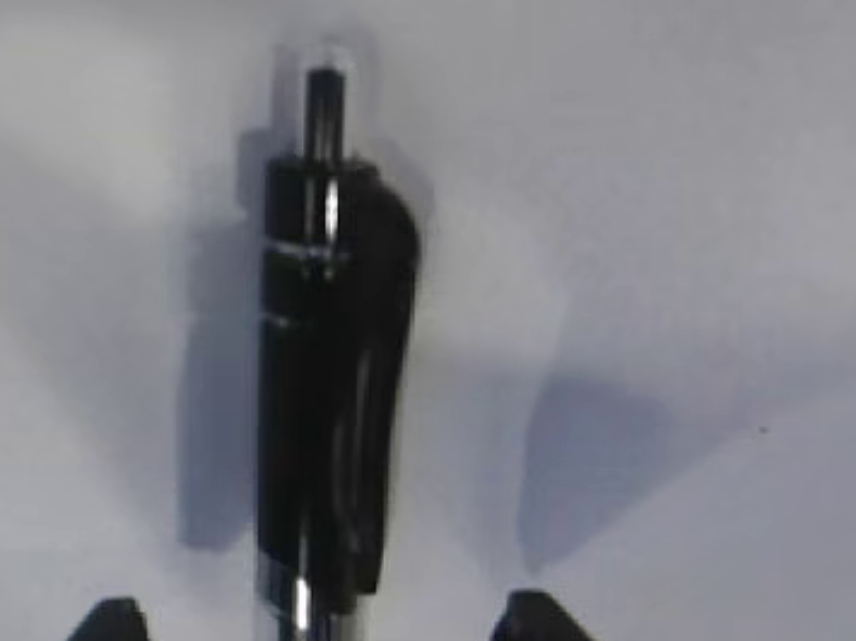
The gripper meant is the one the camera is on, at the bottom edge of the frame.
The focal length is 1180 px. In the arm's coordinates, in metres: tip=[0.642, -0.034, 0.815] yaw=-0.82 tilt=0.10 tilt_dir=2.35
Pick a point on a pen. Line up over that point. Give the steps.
Pen: pixel (324, 403)
Going straight down, the gripper lands at: (317, 585)
Gap right in the picture ≈ 0.000 m
Gap up in the picture ≈ 0.021 m
Picture right, in the arm's axes = (cos(yaw), sin(yaw)) = (cos(-0.82), sin(-0.82)) = (0.682, -0.731)
Picture up, in the arm's axes = (-sin(yaw), cos(yaw)) = (0.731, 0.682)
Move = gap right × picture right + gap up × picture up = 0.000 × (0.682, -0.731) + 0.021 × (0.731, 0.682) = (0.015, 0.014) m
Target = tip + move = (0.642, -0.034) + (0.015, 0.014) = (0.657, -0.020) m
Length of the move = √(0.015² + 0.014²) = 0.021 m
Lined up before moving (within 0.02 m)? 0.021 ≥ 0.02, so no
